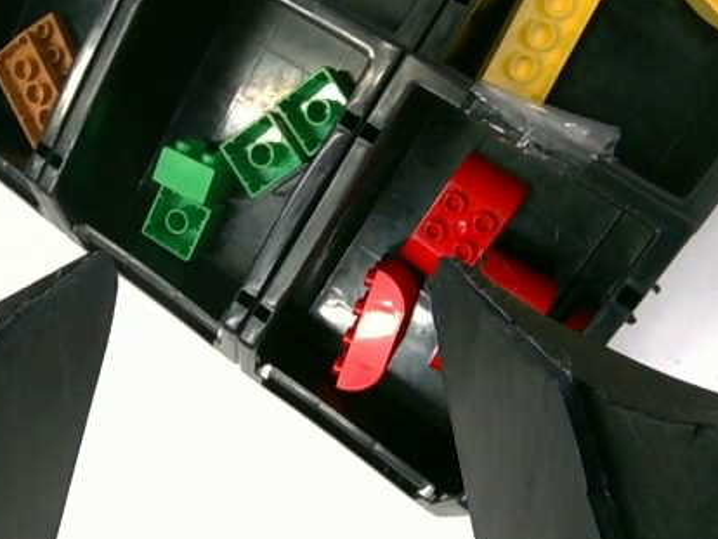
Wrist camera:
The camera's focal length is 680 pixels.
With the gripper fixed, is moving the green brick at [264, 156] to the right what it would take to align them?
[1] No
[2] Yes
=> 2
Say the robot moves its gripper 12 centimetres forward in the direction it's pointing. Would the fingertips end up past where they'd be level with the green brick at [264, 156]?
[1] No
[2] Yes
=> 1
